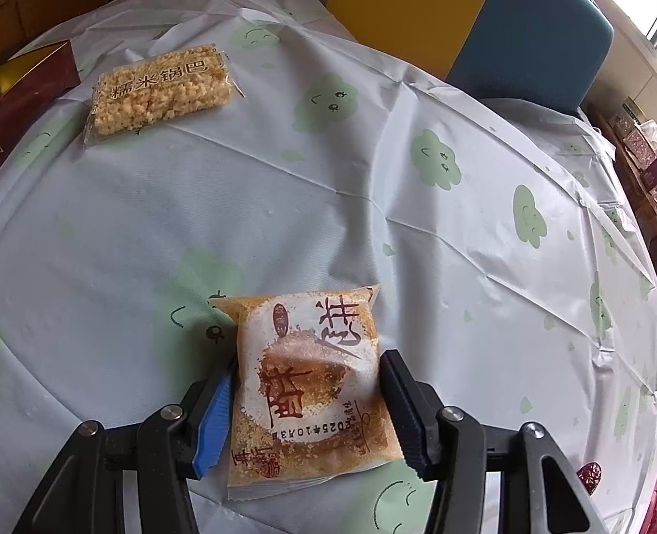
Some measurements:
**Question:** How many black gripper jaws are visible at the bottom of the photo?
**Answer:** Two jaws

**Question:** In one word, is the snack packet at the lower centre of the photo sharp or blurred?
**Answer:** Sharp

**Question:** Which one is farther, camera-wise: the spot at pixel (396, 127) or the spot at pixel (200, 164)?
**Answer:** The spot at pixel (396, 127)

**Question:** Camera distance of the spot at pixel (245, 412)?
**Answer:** 3.7 inches

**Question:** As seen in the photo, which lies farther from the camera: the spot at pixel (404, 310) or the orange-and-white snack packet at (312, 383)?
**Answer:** The spot at pixel (404, 310)

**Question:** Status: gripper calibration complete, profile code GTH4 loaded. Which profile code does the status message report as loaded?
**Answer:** GTH4

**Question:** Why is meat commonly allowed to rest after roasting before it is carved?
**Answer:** Resting helps the meat retain its juices when it is carved.

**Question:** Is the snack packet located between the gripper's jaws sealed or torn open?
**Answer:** The packet appears to be sealed.

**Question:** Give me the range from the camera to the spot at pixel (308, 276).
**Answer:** 5.5 inches

